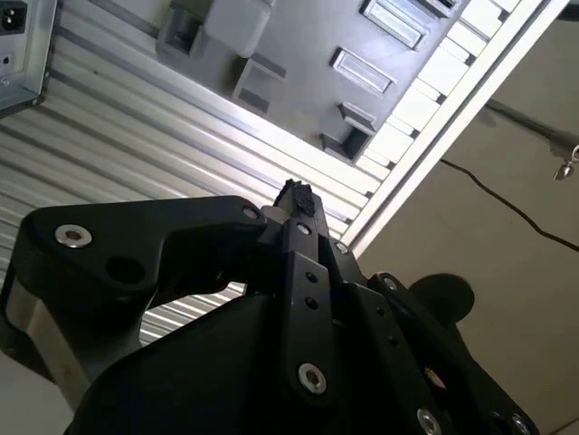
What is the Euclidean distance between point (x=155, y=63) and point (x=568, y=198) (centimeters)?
~153.5 cm
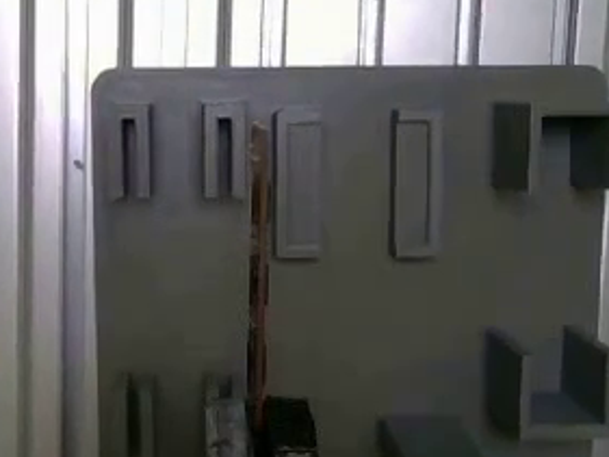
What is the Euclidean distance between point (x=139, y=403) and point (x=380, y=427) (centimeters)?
~10.1 cm
